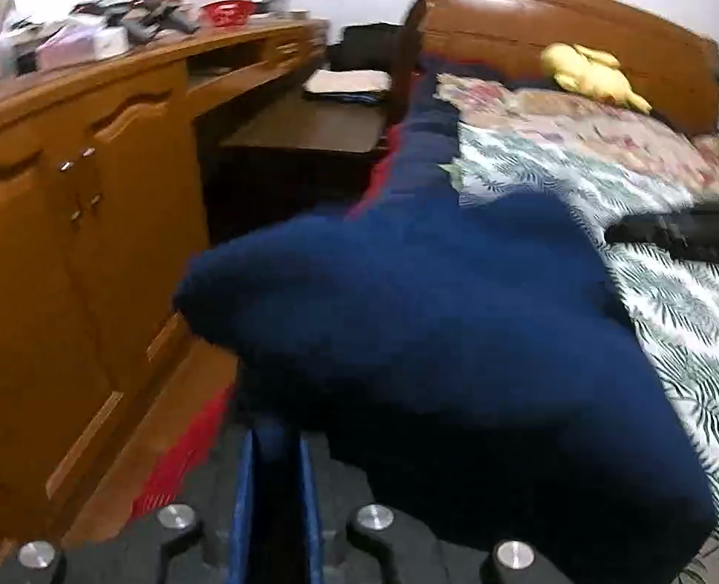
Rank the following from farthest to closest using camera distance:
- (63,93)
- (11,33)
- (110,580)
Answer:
(11,33) → (63,93) → (110,580)

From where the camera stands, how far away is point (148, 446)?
2.944ft

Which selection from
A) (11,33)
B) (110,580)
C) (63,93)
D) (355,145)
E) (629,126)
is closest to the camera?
(110,580)

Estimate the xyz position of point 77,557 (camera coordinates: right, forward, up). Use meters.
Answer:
(-0.048, 0.059, -0.048)

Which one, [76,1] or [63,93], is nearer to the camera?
[63,93]

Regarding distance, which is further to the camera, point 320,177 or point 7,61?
point 320,177

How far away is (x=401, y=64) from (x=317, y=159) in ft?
1.27

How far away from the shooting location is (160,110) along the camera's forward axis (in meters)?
0.81

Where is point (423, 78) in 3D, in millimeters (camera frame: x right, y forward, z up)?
(255, 1526, 770)

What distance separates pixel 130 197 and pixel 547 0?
187.9 cm

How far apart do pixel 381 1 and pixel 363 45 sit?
1.065 ft

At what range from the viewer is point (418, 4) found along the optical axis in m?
1.09

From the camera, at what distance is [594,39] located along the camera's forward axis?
1.59 m

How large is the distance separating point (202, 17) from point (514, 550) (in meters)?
1.91

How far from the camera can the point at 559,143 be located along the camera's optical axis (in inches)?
45.55

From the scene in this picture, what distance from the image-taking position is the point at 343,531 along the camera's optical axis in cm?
7.7

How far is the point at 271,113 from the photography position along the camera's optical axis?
1.43 meters

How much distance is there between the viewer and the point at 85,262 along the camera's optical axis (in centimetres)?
68.7

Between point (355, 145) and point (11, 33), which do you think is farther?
point (355, 145)

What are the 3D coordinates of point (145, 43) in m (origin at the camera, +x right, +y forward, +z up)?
(-0.455, 0.835, 0.571)

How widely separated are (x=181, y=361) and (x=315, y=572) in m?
1.13

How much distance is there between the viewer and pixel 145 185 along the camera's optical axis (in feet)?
2.67

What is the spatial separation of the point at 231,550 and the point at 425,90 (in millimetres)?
1587
